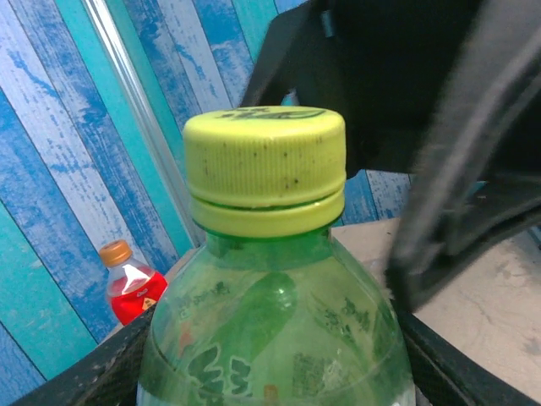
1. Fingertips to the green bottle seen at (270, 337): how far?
0.041m.
